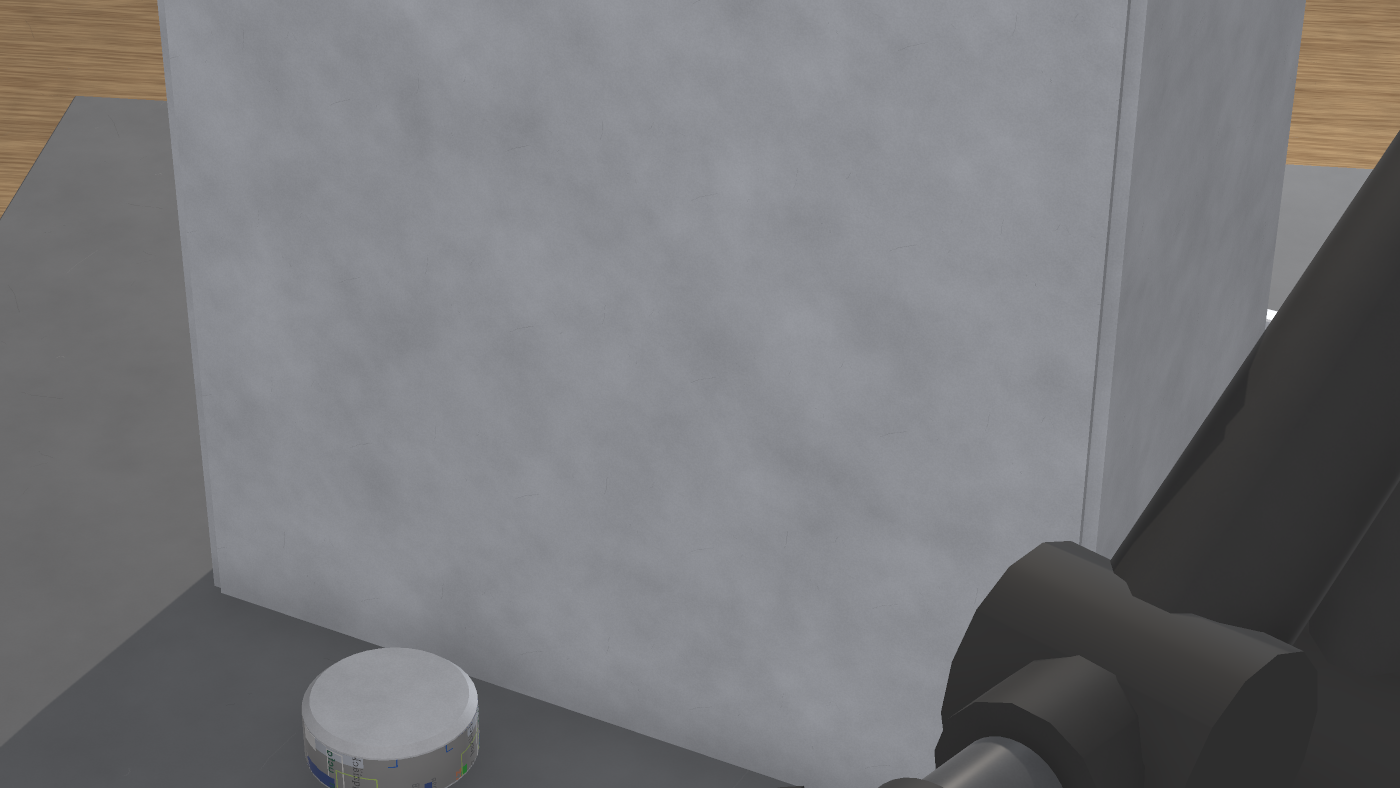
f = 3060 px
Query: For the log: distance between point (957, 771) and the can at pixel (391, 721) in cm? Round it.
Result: 51cm
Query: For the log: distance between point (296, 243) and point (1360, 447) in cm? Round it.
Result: 58cm
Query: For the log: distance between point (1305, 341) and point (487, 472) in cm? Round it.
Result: 50cm
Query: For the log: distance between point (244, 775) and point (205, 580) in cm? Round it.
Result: 16cm
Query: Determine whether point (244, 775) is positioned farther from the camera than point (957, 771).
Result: yes
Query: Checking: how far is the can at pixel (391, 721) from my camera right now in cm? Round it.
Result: 146cm
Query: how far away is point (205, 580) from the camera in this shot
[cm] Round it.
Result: 162cm
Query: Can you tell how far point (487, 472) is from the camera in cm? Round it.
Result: 147cm
